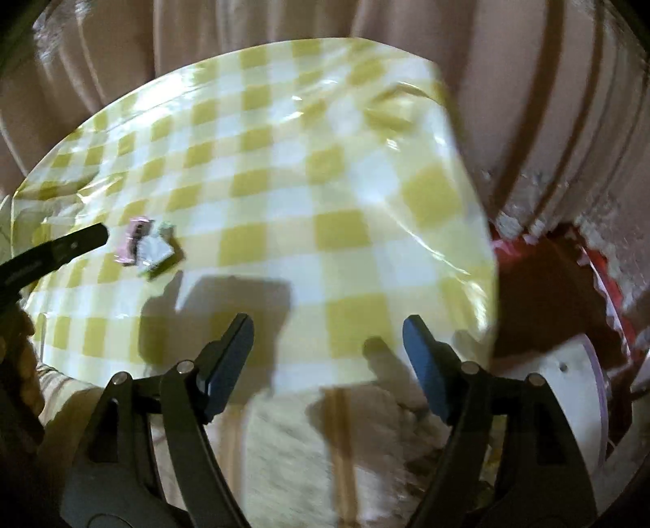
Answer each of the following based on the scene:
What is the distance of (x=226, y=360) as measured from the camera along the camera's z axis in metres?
0.083

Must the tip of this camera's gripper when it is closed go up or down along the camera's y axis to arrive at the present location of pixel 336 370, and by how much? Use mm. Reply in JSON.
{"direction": "down", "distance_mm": 61}

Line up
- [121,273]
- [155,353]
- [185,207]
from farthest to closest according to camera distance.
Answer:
[185,207] → [121,273] → [155,353]

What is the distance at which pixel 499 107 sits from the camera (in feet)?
1.415

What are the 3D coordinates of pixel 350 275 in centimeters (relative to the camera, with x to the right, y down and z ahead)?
(2.4, 1.9, 25.1)

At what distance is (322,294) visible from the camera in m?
0.241

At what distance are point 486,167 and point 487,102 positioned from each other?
206 mm

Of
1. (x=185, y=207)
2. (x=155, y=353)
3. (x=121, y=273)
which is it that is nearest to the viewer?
(x=155, y=353)

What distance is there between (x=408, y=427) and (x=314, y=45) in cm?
63.3

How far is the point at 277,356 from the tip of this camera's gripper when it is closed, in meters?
0.106

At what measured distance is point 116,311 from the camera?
0.223m

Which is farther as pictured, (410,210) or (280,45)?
(280,45)

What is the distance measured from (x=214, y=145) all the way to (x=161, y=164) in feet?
0.423

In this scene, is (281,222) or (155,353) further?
(281,222)

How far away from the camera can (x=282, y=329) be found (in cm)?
22.3

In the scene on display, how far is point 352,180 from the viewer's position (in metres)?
0.311

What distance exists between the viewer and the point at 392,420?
0.485 feet

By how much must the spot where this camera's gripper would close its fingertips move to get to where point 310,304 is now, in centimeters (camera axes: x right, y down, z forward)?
(-1.7, 1.0, 10.6)

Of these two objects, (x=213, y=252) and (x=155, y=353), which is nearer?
(x=155, y=353)

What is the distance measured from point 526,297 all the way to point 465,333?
101.6 cm

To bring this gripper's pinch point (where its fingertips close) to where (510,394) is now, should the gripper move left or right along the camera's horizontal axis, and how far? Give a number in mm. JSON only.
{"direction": "right", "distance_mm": 61}

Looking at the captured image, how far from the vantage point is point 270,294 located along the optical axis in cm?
24.4

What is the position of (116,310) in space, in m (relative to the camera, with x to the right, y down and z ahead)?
(-0.263, 0.068, 0.223)

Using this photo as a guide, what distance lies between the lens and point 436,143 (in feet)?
0.727

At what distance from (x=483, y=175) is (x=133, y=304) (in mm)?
860

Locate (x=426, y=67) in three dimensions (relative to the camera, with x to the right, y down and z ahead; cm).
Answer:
(11.6, -22.0, 21.2)

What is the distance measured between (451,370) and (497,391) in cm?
2.0
